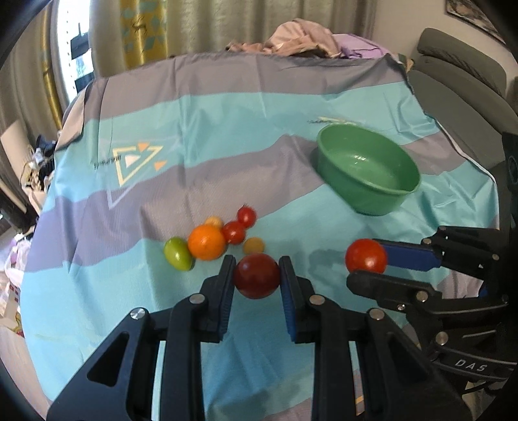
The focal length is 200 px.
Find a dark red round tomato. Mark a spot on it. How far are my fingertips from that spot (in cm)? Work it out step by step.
Where the fingertips would meet: pixel (259, 263), depth ≈ 13.1 cm
Dark red round tomato: pixel (256, 275), depth ≈ 10.2 cm
Forward = object depth - fingertip depth = 10.2 - 13.1 = -2.9 cm
Right of the fingertips ≈ -0.1 cm
Down from the fingertips ≈ -0.1 cm
Straight-line distance = sqrt(forward^2 + right^2 + down^2) = sqrt((-2.9)^2 + (-0.1)^2 + (-0.1)^2) = 2.9 cm
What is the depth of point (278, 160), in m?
0.337
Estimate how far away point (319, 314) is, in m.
0.068
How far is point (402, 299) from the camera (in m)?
0.078
